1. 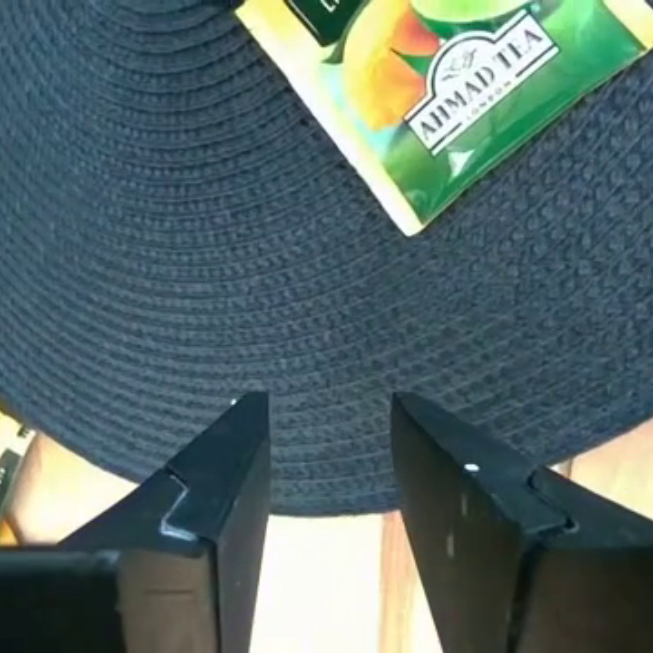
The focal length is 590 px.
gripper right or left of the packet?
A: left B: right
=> A
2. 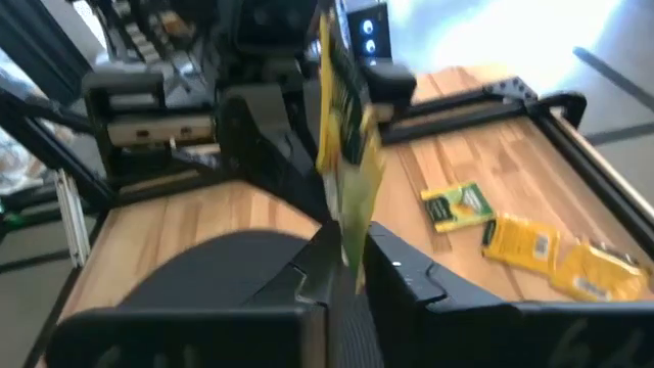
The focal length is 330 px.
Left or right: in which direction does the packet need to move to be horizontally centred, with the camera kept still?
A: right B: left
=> B
